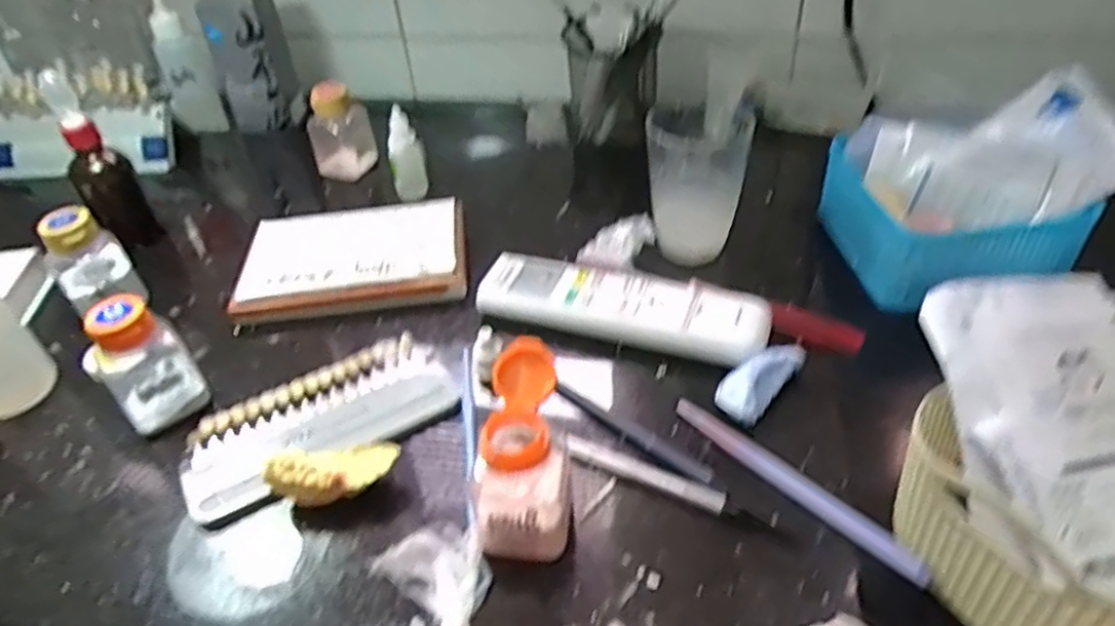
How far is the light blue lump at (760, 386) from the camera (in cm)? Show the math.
Edges: (797, 344), (734, 421)
Actual size ~ 5.5 cm
Size in pixels = sqrt((797 - 734)**2 + (421 - 344)**2) = 99 px
Focal length ~ 720 px
Depth = focal length * actual size / size in pixels = 720 * 5.5 / 99 = 40.0 cm
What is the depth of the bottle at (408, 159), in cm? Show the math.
Edges: (396, 104), (415, 201)
Actual size ~ 7.9 cm
Size in pixels = sqrt((415 - 396)**2 + (201 - 104)**2) = 99 px
Depth = focal length * actual size / size in pixels = 720 * 7.9 / 99 = 57.5 cm
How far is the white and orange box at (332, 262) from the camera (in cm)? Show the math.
Edges: (235, 284), (467, 256)
Actual size ~ 16.6 cm
Size in pixels = sqrt((467 - 235)**2 + (284 - 256)**2) = 234 px
Depth = focal length * actual size / size in pixels = 720 * 16.6 / 234 = 51.1 cm
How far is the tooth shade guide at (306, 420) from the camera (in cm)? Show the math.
Edges: (180, 484), (444, 359)
Actual size ~ 16.4 cm
Size in pixels = sqrt((444 - 180)**2 + (484 - 359)**2) = 292 px
Depth = focal length * actual size / size in pixels = 720 * 16.4 / 292 = 40.4 cm
